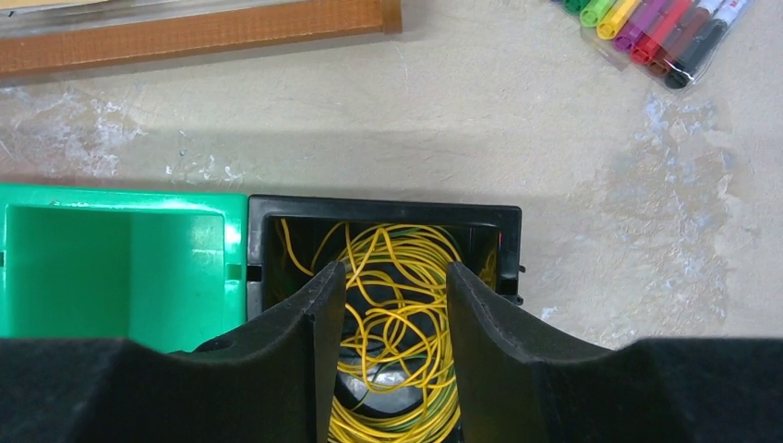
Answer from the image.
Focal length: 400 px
[request] Would you need to subtract from the green bin at [123, 260]'s x-coordinate to reach the centre's x?
A: no
B: yes
[reply] A
[request] Would turning the camera right swing it away from or toward the green bin at [123, 260]?
A: toward
B: away from
[reply] B
